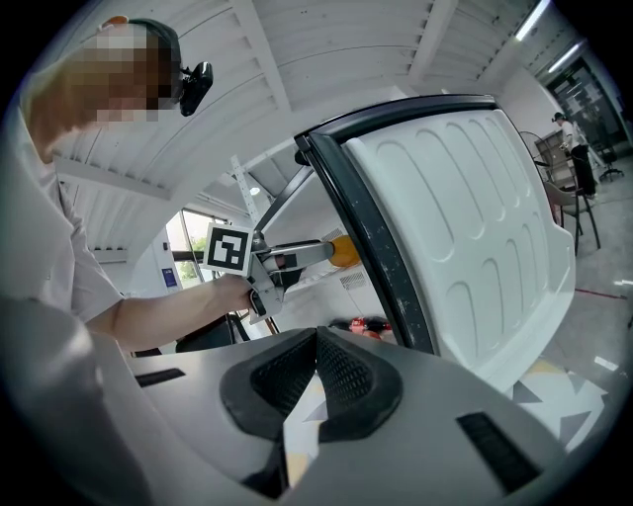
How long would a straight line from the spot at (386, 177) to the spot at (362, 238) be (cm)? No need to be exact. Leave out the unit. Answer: 7
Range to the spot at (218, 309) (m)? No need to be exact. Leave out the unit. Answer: 0.20
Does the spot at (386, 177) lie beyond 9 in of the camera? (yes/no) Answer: no
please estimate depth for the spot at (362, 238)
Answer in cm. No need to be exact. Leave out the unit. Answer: 14
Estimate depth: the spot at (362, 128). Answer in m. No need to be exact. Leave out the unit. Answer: 0.13
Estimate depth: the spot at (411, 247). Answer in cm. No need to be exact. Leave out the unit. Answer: 13
